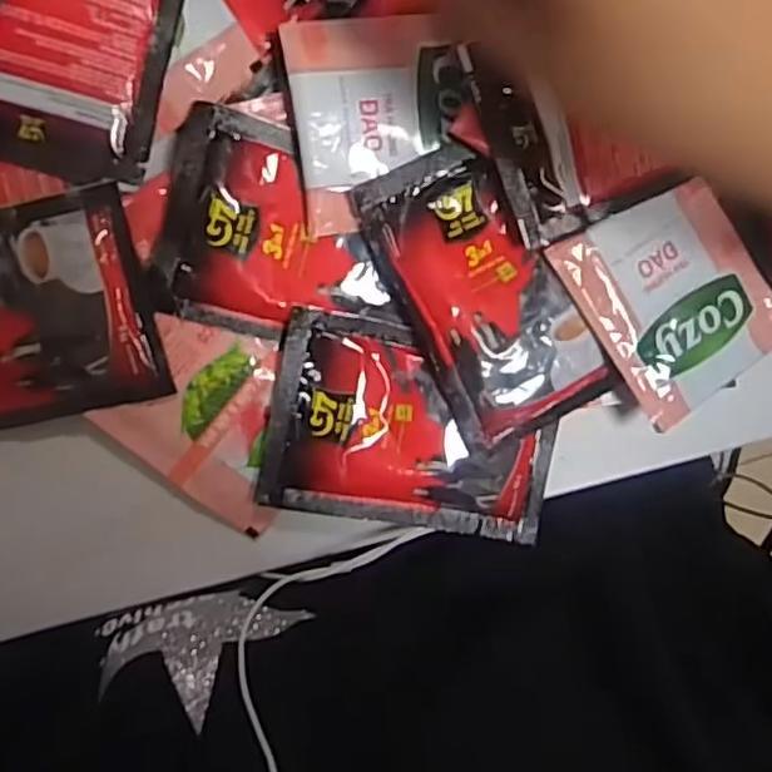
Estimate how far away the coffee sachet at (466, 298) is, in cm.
25.4
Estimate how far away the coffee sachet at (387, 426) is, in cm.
26.1
